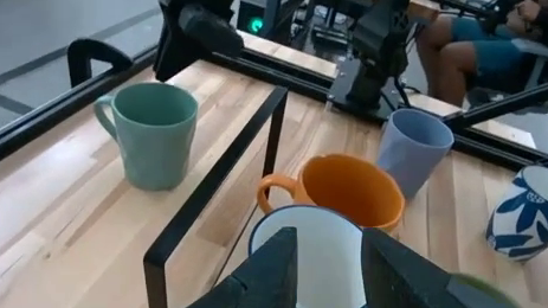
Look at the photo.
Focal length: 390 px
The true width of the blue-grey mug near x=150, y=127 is 3.3 inches.
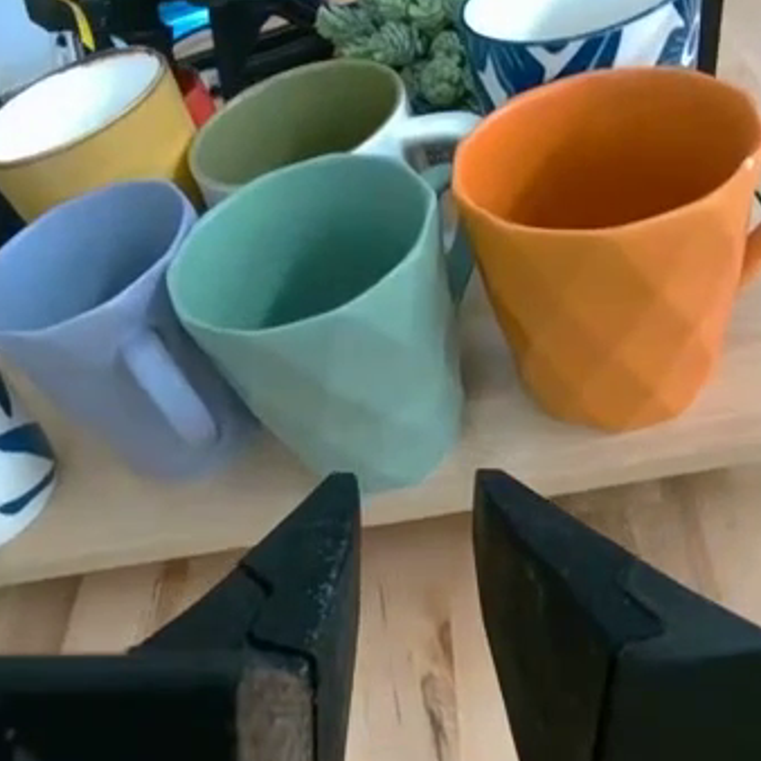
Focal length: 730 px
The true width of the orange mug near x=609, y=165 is 3.8 inches.
